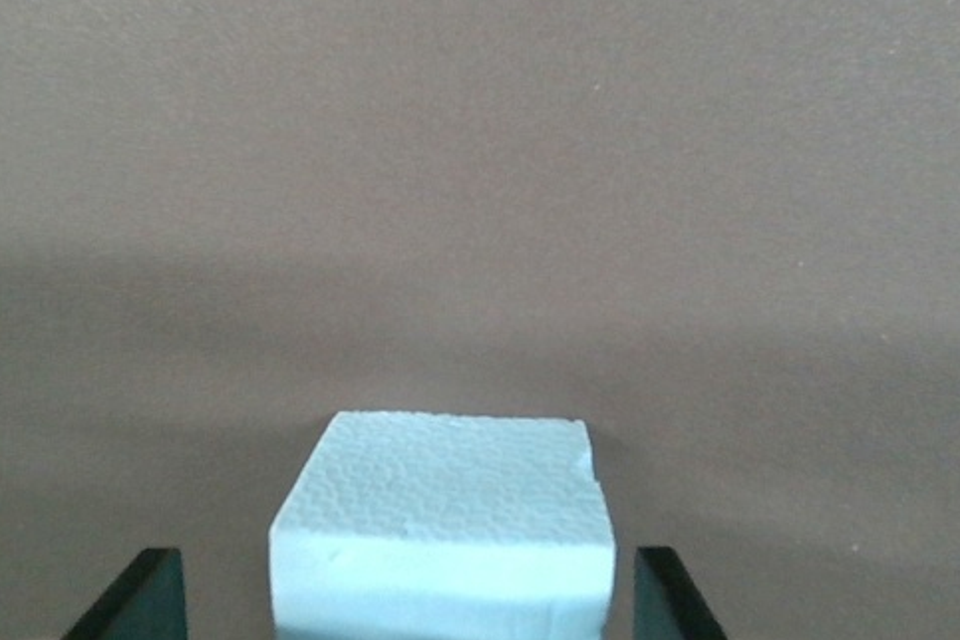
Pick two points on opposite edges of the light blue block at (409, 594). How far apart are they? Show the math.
Real size ≈ 5.6 cm
Edges: (273, 594), (609, 594)
Apparent size = 609 - 273 = 336 px
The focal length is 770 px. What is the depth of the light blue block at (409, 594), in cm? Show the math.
Distance = focal length × real size / apparent size = 770 × 5.6 / 336 = 12.8 cm
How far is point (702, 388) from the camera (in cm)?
17.9
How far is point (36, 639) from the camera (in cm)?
20.1
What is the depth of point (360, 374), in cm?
18.3
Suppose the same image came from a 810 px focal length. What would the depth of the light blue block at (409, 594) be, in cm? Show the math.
Distance = focal length × real size / apparent size = 810 × 5.6 / 336 = 13.5 cm
